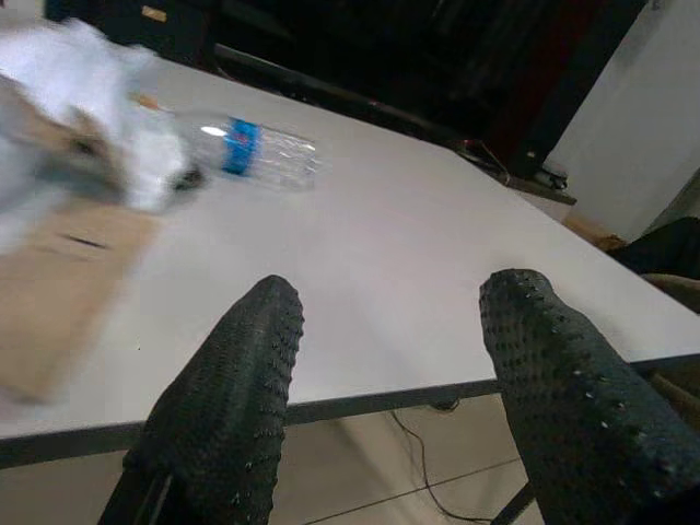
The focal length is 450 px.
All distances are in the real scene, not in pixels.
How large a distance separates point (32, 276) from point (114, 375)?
0.233ft

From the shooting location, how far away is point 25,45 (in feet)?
0.82

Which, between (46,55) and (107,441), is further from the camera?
(46,55)

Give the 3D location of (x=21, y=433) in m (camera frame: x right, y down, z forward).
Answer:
(-0.118, 0.060, 0.157)

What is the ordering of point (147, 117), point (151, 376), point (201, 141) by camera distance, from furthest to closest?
1. point (201, 141)
2. point (147, 117)
3. point (151, 376)

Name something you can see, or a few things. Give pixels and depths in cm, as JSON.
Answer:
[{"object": "bottle", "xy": [257, 152], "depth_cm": 41.8}]

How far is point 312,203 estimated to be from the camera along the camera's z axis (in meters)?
0.44

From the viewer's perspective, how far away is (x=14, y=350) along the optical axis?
0.18 m

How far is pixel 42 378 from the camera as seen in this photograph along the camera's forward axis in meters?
0.17

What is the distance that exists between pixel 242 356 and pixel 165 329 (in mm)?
173

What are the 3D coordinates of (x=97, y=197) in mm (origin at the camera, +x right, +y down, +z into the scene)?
(-168, -43, 291)

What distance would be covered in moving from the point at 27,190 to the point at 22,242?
49 mm

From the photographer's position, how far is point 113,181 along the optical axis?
27.6cm

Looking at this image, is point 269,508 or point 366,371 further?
point 366,371

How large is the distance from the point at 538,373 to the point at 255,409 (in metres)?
0.05

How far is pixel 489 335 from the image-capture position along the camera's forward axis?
99 millimetres

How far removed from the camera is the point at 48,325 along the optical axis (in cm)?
19.4

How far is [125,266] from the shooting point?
0.808 ft
